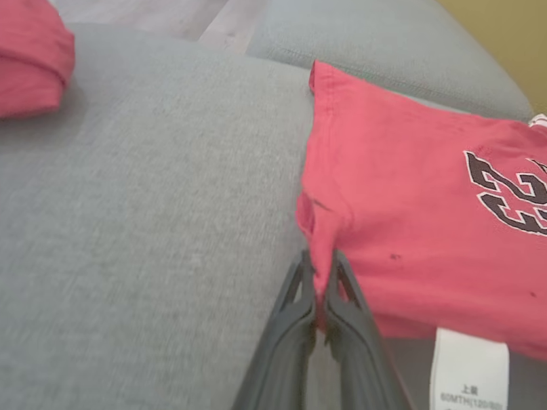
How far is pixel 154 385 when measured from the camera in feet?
0.45

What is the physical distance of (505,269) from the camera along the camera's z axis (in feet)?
0.52

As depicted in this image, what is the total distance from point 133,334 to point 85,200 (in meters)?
0.09

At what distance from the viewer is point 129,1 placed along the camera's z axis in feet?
5.01

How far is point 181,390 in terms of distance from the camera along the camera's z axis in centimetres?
13.6

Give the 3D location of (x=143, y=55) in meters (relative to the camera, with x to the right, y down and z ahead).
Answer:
(-0.121, -0.140, 0.337)

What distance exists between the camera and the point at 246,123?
0.27 meters

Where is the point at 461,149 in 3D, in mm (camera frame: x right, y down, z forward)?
(163, -49, 273)

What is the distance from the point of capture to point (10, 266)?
0.16 metres

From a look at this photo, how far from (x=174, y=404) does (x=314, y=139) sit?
0.18m

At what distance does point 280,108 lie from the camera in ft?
0.97

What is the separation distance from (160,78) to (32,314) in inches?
8.60

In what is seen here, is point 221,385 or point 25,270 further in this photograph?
point 25,270

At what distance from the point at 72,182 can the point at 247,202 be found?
3.84 inches

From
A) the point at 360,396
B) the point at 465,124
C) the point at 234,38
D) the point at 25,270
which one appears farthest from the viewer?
the point at 234,38

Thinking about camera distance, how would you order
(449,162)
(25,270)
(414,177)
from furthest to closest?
(449,162) → (414,177) → (25,270)

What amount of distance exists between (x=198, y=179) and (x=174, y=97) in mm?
102

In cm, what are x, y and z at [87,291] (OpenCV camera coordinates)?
(-8.4, 3.9, 15.8)

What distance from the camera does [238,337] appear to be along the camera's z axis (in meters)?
0.15

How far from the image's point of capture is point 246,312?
159 mm

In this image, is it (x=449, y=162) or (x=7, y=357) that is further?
(x=449, y=162)

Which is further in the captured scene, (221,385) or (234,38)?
(234,38)
